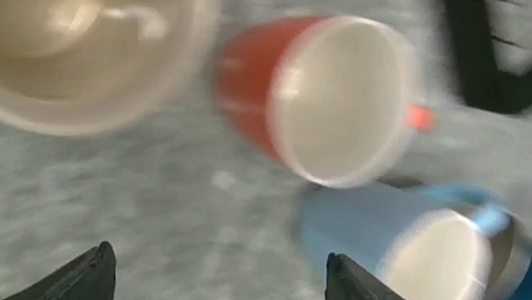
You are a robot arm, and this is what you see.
1. To move the handle at (491,217) away from the middle of the image, do I slide it right or left?
Right.
2. Scanning this image left to right, as in English, would you reach the handle at (491,217) before or after the centre?
After.
